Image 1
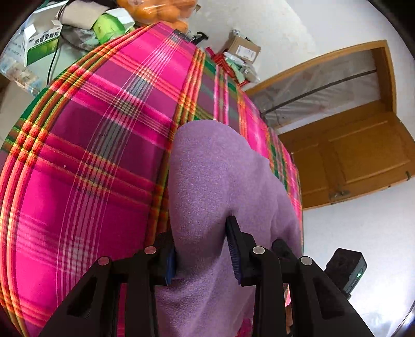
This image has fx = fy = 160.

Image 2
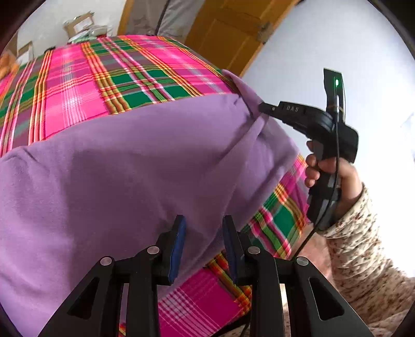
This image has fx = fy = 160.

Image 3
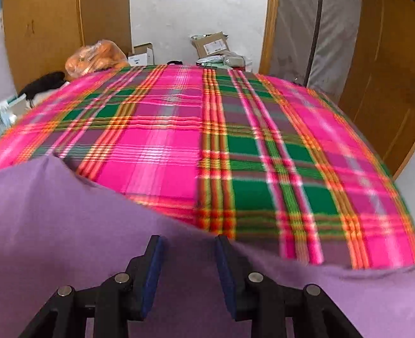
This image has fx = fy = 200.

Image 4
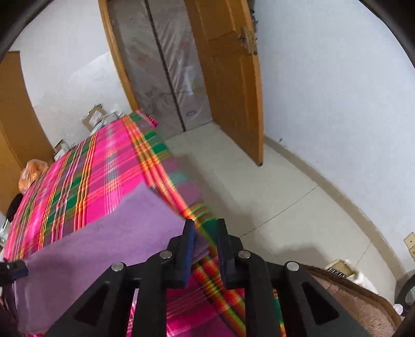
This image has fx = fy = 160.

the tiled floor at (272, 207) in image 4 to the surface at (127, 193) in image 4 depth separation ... 72.3 cm
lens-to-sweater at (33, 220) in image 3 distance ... 11.2 cm
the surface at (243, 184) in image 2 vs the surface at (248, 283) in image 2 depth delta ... 13.4 cm
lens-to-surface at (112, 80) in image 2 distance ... 20.7 cm
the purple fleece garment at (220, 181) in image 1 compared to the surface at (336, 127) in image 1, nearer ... The purple fleece garment at (220, 181) in image 1
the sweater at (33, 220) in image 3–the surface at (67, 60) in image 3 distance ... 89.2 cm
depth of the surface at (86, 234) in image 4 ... 15.5 cm
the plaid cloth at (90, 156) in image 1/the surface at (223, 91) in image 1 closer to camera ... The plaid cloth at (90, 156) in image 1
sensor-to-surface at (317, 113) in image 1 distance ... 145.6 cm
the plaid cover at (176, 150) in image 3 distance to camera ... 20.7 cm
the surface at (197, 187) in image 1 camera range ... 10.5 cm
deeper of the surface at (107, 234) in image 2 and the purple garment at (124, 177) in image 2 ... The purple garment at (124, 177) in image 2
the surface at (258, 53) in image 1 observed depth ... 83.0 cm
